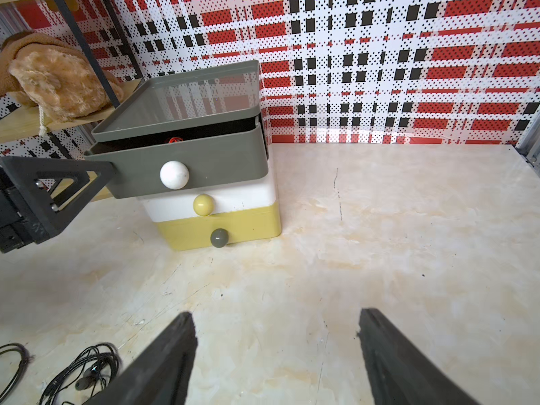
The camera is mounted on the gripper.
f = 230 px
(1) Depth estimate for the surface at <204, 141>, please. (Unit: cm)
Solution: 26.2 cm.
(2) What's the camera's distance to the surface at <484, 160> (cm)?
Solution: 46.1 cm.
(3) Given the surface at <259, 368> and the surface at <475, 146>, return the one farther from the camera.
Solution: The surface at <475, 146>.
(4) Is it more than 50 cm from the camera to the surface at <484, 314>? Write 1 for yes and 0 for no.
Solution: 0
(5) Which sits further from the lens, the surface at <164, 57> or the surface at <301, 371>?
Solution: The surface at <164, 57>.
(6) How much distance lies between the surface at <484, 314> and the surface at <259, 368>, point to point (cm)?
Solution: 28.2 cm.
(7) Quick check: how far is the surface at <204, 141> from the surface at <164, 57> (cm)?
Solution: 46.3 cm.
